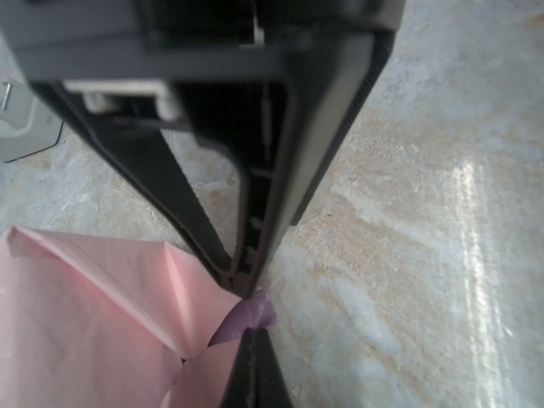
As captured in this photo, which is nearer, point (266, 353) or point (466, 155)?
point (266, 353)

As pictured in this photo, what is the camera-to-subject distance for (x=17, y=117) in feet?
0.67

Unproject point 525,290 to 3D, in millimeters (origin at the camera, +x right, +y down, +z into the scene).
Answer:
(100, 32, 97)

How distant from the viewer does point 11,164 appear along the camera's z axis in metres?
0.25

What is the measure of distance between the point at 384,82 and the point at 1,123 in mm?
338

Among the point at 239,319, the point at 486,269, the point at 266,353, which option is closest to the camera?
the point at 266,353

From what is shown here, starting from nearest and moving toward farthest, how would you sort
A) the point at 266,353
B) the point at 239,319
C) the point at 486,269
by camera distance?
the point at 266,353
the point at 486,269
the point at 239,319

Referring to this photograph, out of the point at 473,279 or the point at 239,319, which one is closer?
the point at 473,279

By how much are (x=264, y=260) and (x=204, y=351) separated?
0.238ft

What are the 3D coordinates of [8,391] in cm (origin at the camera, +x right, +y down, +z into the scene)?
(-7.4, 4.9, 5.8)

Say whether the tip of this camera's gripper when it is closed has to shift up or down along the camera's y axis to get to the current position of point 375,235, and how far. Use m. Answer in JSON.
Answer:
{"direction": "up", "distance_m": 0.038}

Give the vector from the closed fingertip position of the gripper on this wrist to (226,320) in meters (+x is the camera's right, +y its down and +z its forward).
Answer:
(-0.019, 0.008, 0.032)

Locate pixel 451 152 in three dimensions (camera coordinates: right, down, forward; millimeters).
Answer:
(85, -23, 116)

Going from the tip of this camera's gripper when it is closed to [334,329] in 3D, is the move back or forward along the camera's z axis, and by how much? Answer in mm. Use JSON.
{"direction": "forward", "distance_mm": 21}

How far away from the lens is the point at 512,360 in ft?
0.30

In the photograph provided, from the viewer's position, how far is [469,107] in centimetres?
11.8

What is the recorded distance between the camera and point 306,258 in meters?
0.12

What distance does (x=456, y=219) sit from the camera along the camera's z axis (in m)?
0.11

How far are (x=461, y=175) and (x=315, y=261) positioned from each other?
0.08 metres

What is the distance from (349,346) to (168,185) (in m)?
0.11

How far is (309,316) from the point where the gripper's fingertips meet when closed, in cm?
3.6

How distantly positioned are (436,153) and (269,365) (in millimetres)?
117

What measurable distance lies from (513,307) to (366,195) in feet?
0.23

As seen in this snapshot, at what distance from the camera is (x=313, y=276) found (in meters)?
0.12

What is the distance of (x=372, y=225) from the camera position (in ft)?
0.39

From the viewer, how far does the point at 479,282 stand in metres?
0.10
